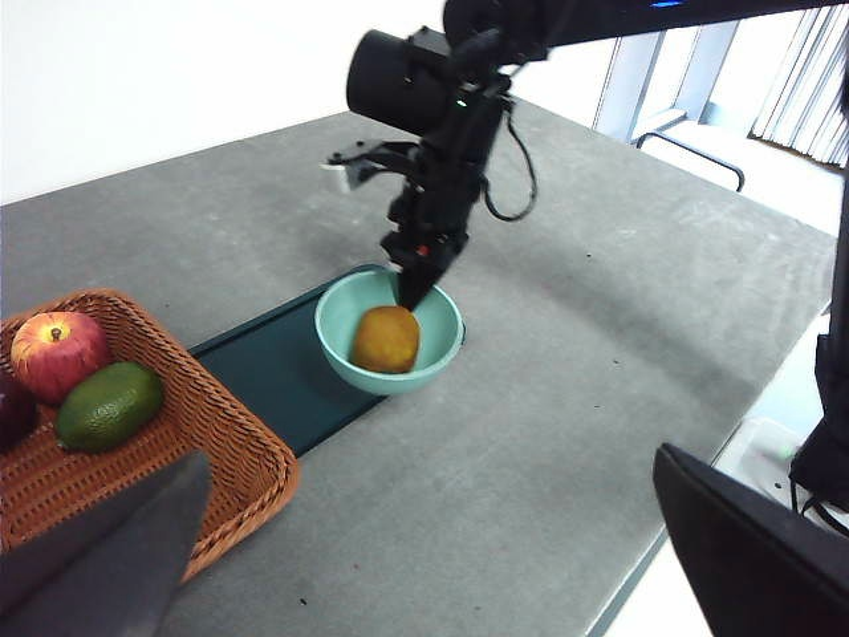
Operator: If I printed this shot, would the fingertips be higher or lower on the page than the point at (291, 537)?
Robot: Higher
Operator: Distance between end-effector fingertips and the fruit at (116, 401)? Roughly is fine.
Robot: 42 centimeters
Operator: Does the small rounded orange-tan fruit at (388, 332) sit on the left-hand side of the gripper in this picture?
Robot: Yes
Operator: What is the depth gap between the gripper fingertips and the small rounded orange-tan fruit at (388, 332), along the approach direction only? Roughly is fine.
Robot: 40 centimeters
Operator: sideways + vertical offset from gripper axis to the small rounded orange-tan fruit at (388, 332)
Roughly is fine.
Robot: 4 centimeters left, then 13 centimeters down
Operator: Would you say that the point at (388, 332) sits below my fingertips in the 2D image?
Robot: No
